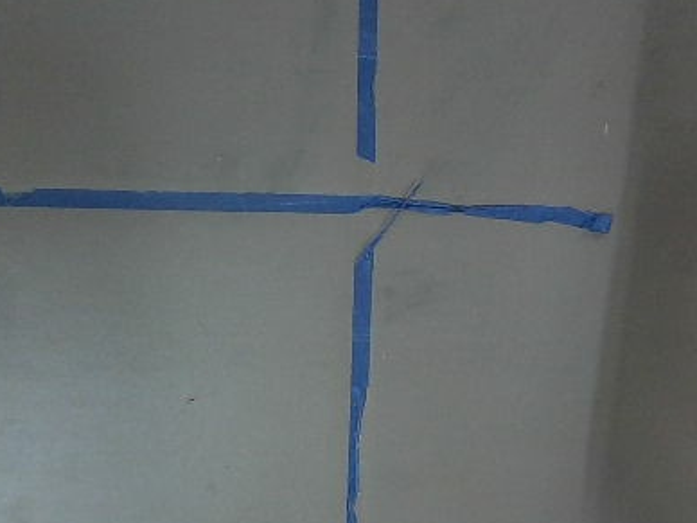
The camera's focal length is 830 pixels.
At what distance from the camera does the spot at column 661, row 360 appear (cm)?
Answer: 45.9 centimetres
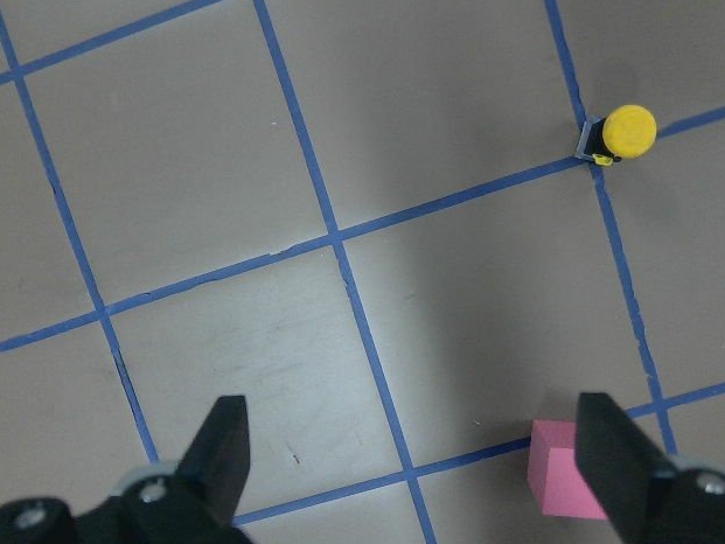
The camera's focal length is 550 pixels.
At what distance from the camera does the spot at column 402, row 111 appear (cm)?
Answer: 48.2 centimetres
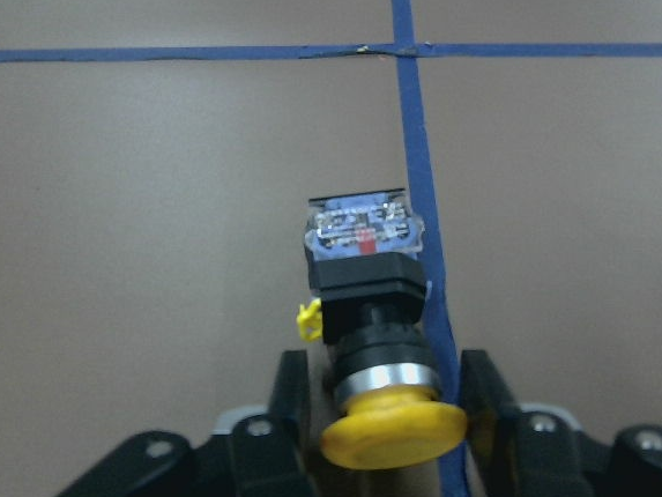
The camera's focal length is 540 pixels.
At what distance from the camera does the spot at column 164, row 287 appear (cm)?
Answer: 18.9 centimetres
